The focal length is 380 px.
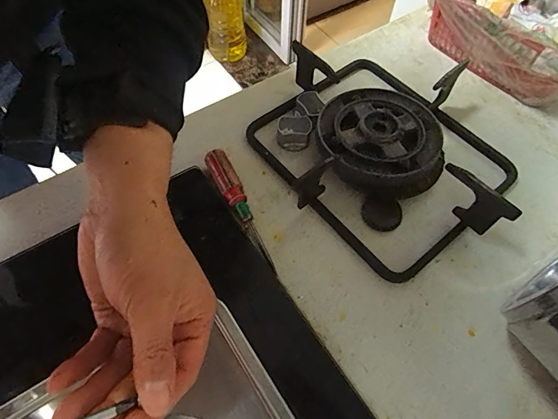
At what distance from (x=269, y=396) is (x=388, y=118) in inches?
11.19

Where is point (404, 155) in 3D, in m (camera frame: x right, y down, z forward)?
(0.121, -0.052, 0.365)

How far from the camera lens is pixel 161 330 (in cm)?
20.3

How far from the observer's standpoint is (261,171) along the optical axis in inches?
16.10

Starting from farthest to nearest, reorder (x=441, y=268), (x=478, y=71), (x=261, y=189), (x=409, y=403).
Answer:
1. (x=478, y=71)
2. (x=261, y=189)
3. (x=441, y=268)
4. (x=409, y=403)

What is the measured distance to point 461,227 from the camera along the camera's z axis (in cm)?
36.5

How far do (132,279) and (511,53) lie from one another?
0.44 m

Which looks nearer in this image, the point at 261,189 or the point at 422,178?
the point at 422,178

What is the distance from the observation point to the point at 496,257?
355mm

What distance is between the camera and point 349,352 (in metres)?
0.31

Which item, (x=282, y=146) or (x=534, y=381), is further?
(x=282, y=146)

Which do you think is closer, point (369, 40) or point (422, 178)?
point (422, 178)

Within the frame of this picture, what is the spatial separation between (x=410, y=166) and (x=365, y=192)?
48 millimetres

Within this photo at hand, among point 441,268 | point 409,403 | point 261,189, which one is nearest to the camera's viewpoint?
point 409,403

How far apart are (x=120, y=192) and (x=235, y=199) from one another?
15.5cm

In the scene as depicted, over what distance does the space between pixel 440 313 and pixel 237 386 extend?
0.18 m

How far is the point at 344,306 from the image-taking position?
33.2 cm

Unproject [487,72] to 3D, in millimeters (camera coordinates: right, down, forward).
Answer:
(255, -167, 462)

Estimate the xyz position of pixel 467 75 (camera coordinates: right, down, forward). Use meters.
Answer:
(0.238, -0.170, 0.479)

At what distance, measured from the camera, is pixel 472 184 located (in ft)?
1.07

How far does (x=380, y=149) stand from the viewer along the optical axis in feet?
1.21

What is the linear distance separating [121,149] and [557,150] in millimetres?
443

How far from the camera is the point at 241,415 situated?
287 millimetres
